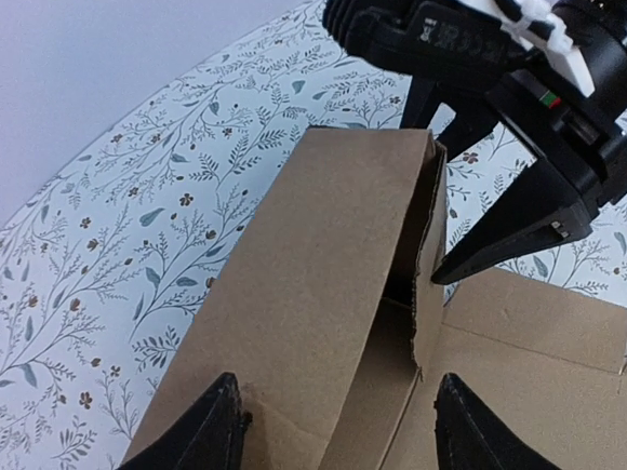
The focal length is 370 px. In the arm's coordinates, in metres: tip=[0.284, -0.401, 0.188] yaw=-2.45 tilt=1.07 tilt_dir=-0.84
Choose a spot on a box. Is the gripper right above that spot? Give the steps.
Box: pixel (328, 321)
Going straight down, the gripper lands at: (340, 396)
Gap right in the image ≈ -0.004 m
Gap up in the image ≈ 0.023 m
Image right, in the arm's axes = (cos(yaw), sin(yaw)) = (cos(-2.45), sin(-2.45)) = (-0.770, -0.638)
Image up, in the arm's axes = (-sin(yaw), cos(yaw)) = (0.638, -0.770)
Move = gap right × image right + gap up × image up = -0.004 × (-0.770, -0.638) + 0.023 × (0.638, -0.770) = (0.018, -0.015) m
New position = tip + move = (0.284, -0.401) + (0.018, -0.015) = (0.302, -0.416) m
Length of the move = √(0.018² + (-0.015)²) = 0.023 m
Lined up (within 0.02 m)? 0.023 ≥ 0.02, so no
